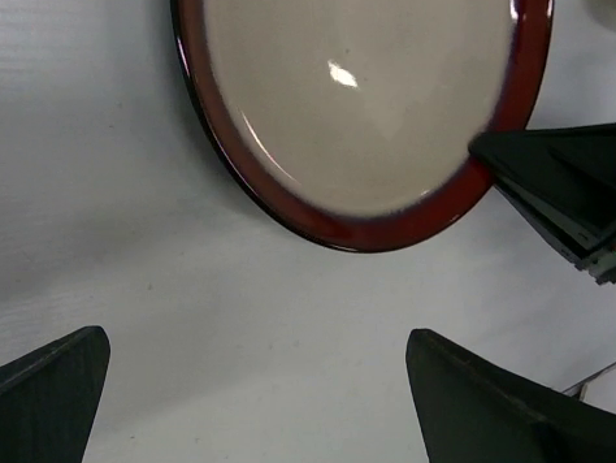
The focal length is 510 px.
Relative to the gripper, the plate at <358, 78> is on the right.
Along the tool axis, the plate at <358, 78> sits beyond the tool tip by 14.1 centimetres.
